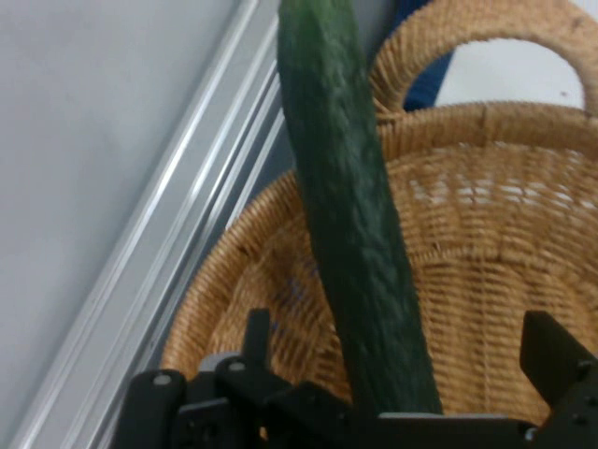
### Locate a cucumber and estimate the distance from the camera (m).
361,235, 0.212 m

